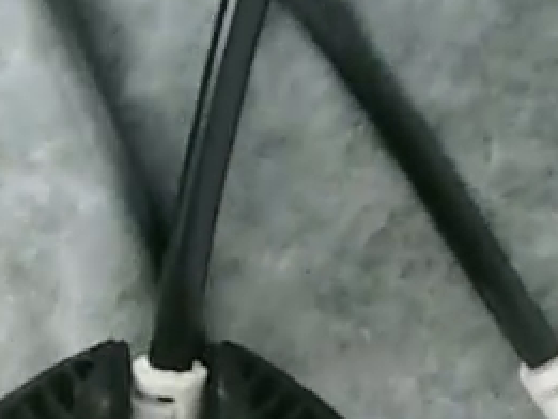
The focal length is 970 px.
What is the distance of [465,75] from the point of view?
125 mm

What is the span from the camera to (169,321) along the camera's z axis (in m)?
0.127

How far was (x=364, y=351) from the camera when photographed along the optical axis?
0.134 metres

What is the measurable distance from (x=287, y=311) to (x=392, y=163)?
24mm

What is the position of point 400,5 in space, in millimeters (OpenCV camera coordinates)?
(15, -25, 122)

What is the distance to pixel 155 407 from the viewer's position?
12.6 centimetres

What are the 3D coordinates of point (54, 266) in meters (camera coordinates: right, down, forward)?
(-0.030, 0.008, 0.130)

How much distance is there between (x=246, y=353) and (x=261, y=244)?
1.5cm

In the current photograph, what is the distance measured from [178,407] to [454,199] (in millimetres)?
45

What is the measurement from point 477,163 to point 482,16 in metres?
0.019

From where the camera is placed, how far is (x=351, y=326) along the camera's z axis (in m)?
0.133

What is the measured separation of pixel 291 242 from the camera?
130mm

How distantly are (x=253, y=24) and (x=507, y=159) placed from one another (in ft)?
0.123

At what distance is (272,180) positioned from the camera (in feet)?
0.421

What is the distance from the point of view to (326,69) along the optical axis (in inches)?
4.93

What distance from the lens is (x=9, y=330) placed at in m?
0.131

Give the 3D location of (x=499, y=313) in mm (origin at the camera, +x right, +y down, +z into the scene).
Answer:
(29, 14, 132)

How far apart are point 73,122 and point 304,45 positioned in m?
0.032
